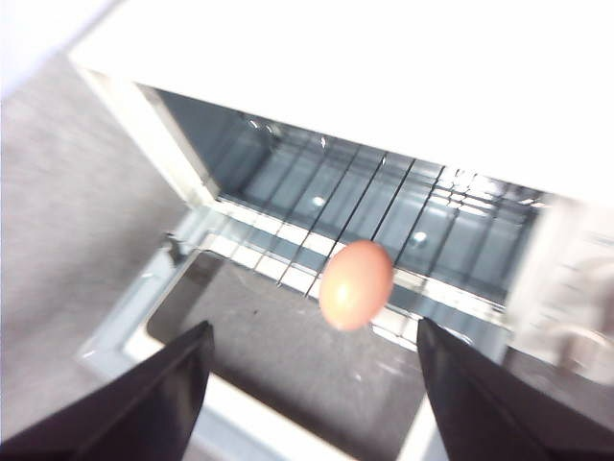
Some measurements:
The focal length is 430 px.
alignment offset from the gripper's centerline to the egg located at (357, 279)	right by 1.1 inches, down by 2.3 inches
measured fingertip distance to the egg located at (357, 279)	6.1 inches
